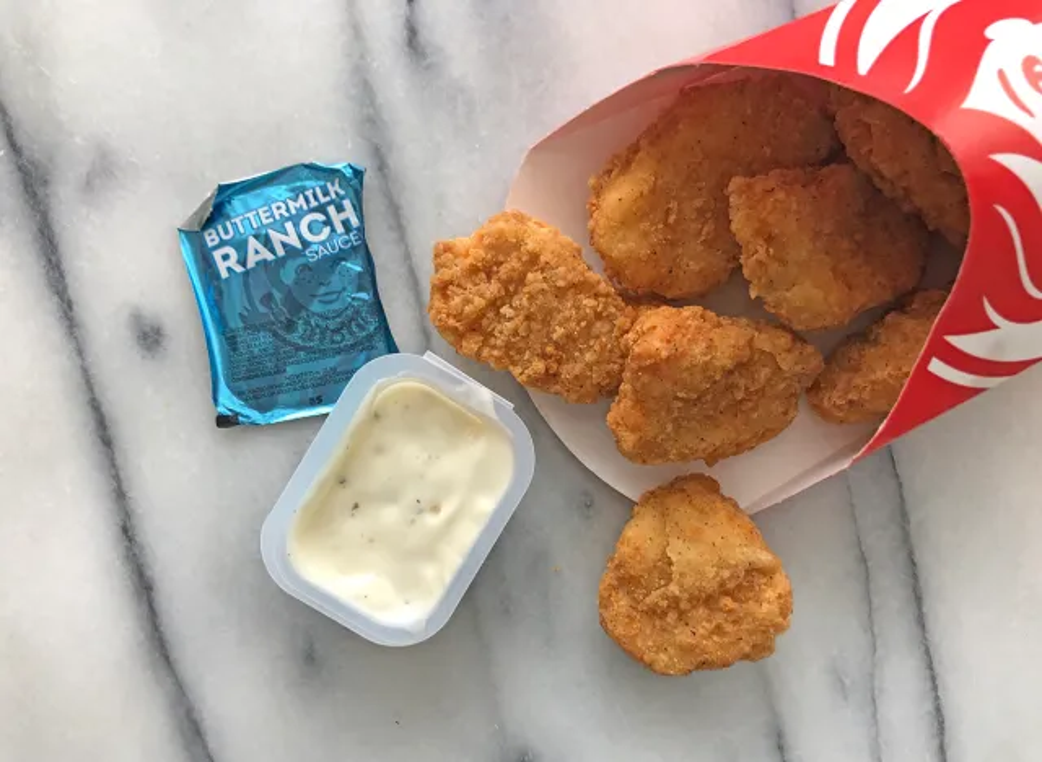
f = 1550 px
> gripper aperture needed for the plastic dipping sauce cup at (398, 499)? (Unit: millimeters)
approx. 45 millimeters
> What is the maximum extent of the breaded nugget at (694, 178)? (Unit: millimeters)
approx. 60 millimeters
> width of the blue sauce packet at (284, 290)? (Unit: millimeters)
approx. 42 millimeters
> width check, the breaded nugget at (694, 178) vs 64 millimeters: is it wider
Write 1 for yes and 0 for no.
0
